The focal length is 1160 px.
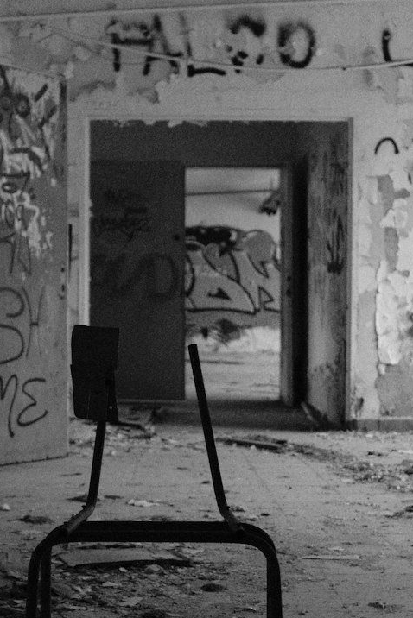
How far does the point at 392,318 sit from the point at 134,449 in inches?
94.1

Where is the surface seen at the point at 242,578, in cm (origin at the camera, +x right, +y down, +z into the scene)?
(13, 95, 403)

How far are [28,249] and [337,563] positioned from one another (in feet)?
12.1

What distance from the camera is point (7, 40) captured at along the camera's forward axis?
893cm

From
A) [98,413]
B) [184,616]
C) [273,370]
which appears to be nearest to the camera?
[98,413]

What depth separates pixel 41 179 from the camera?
24.8 ft

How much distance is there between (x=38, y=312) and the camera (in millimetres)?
7404

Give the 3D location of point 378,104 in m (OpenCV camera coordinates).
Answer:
(1.31, -1.56, 9.07)

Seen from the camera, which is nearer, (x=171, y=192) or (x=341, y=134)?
(x=341, y=134)

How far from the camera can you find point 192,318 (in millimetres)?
22218

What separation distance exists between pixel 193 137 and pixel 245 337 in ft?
34.1

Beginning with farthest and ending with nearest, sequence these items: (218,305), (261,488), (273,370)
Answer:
(218,305) → (273,370) → (261,488)

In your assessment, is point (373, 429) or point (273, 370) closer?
point (373, 429)

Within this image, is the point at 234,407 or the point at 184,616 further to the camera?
the point at 234,407

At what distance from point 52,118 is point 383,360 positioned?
323cm

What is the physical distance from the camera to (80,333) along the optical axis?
2574 millimetres

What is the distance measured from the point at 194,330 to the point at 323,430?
12982 mm

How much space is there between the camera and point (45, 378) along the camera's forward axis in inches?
292

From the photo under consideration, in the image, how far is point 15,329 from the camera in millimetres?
7221

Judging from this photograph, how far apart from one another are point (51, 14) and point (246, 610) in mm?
6350

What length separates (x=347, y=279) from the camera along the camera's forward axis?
9.09m

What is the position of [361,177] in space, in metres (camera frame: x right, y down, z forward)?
(1.19, -1.01, 9.10)

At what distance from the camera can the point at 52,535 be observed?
7.12 ft
